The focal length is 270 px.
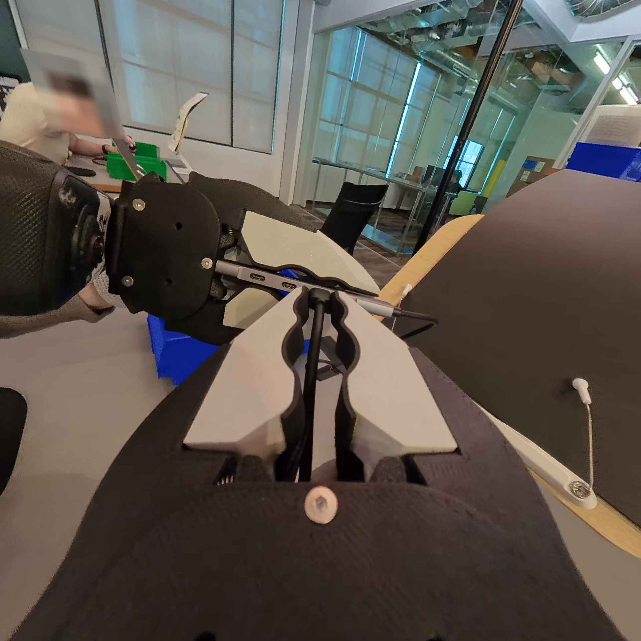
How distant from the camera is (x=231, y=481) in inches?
2.39

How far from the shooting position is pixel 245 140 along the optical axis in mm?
4470

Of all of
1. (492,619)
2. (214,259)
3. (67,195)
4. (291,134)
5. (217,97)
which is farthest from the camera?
(291,134)

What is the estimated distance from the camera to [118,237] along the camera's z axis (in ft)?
0.456

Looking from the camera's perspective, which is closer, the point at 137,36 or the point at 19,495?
the point at 19,495

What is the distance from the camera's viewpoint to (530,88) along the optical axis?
4.010 metres

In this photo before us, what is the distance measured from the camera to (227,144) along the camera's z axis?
4365 millimetres

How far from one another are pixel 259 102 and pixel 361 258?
319.9cm

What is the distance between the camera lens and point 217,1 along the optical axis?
350.6 centimetres

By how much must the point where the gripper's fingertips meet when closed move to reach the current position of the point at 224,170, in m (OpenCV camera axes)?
(-1.590, -2.485, 4.318)

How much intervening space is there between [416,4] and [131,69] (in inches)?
136.82

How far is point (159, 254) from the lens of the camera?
0.144 m

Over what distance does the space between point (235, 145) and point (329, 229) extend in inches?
170.01

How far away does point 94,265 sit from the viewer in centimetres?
10.9

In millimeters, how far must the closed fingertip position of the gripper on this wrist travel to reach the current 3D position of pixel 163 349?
307

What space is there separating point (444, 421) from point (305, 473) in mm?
61

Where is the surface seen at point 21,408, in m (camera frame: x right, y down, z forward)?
(-0.382, 0.113, 0.344)

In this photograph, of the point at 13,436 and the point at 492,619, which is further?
the point at 13,436

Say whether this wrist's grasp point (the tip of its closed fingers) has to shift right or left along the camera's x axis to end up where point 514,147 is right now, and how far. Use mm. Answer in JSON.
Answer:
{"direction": "right", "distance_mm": 3361}

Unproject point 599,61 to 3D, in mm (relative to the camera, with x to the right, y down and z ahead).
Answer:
(3026, -2809, 2918)

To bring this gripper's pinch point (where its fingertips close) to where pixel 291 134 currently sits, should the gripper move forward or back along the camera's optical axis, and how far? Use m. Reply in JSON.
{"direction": "forward", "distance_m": 4.418}

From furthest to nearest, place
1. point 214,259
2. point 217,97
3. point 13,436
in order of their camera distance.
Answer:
point 217,97 > point 13,436 > point 214,259

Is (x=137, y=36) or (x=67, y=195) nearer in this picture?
(x=67, y=195)

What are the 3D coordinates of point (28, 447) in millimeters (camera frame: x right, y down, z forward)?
(-340, 148, 313)

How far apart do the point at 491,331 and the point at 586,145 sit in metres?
1.387

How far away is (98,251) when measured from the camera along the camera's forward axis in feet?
0.360

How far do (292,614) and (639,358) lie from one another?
0.349m
